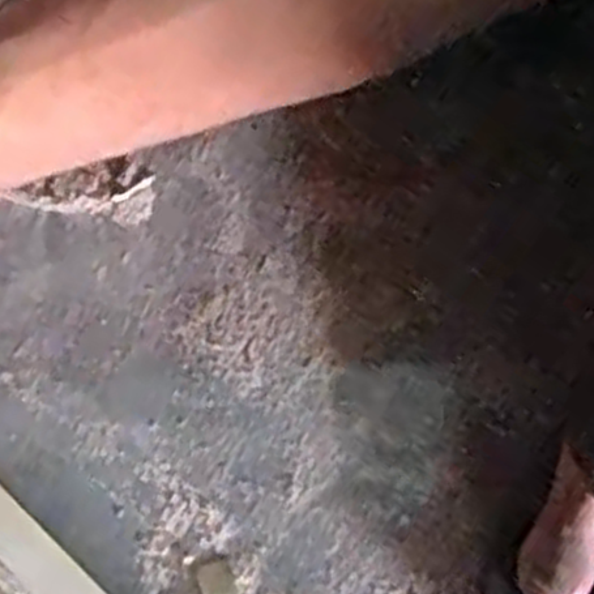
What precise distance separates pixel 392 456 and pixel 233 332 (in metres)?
0.09

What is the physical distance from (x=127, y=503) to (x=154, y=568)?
3.2cm

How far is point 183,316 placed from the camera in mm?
495

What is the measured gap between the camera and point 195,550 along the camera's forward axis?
452 mm

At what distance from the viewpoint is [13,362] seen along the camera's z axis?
480 millimetres

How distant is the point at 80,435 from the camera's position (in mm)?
470

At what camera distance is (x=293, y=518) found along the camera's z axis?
0.46 meters

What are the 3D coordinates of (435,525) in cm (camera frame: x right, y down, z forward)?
(6.1, 10.1, 46.3)

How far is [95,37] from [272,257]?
210 mm

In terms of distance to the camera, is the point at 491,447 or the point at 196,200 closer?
the point at 491,447

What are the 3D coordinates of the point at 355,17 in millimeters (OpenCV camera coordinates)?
(16, -78, 298)

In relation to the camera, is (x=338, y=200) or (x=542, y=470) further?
(x=338, y=200)

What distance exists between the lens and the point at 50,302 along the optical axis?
1.620ft

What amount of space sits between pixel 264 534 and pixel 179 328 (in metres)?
0.10

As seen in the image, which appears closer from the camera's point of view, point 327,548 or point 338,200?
point 327,548

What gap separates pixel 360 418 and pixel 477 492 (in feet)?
0.20

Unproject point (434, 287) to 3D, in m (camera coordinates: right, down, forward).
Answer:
(0.063, -0.004, 0.490)

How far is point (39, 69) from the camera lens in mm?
316

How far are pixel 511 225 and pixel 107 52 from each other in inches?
9.17

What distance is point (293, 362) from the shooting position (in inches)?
19.22

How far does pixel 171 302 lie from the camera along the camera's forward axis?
0.50 metres
